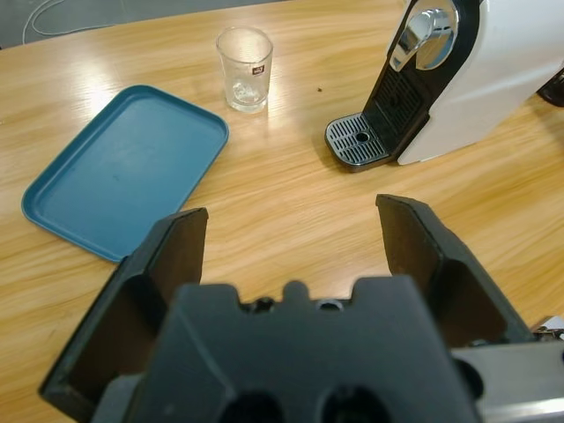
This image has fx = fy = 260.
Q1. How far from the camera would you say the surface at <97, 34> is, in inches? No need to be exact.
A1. Roughly 17in.

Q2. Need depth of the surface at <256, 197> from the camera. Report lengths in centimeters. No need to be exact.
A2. Roughly 35cm.

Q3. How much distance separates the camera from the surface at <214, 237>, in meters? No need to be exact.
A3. 0.33m or so.

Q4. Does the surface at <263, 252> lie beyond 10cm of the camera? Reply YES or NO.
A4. YES

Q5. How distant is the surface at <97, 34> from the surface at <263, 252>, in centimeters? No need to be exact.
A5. roughly 46cm

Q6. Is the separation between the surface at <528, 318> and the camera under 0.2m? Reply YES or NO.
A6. NO

